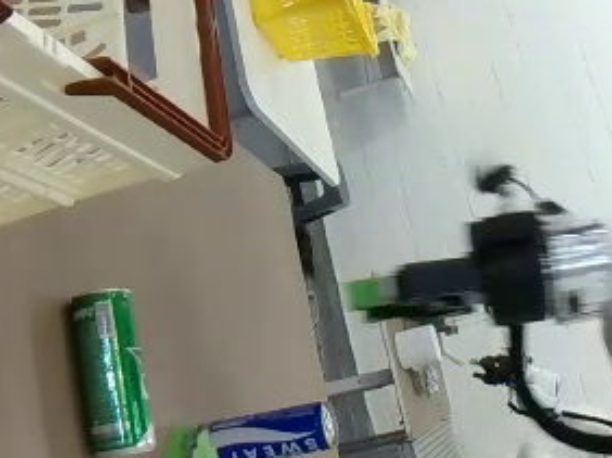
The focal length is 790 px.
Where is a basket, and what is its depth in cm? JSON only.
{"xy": [313, 14], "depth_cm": 144.0}
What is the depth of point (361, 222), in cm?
470.2
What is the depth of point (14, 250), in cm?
55.1
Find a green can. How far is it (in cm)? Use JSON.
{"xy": [120, 426], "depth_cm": 57.9}
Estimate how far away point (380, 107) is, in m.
4.725
